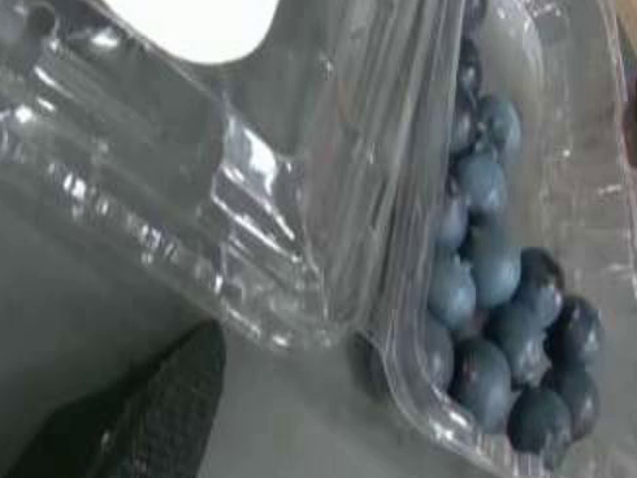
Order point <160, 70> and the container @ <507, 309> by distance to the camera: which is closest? Point <160, 70>.
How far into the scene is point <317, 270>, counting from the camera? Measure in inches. 5.9 inches.
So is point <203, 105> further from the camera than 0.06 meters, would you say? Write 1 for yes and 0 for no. 1
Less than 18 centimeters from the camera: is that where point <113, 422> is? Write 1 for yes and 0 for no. 1
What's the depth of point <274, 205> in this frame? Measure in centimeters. 14.6 centimeters.
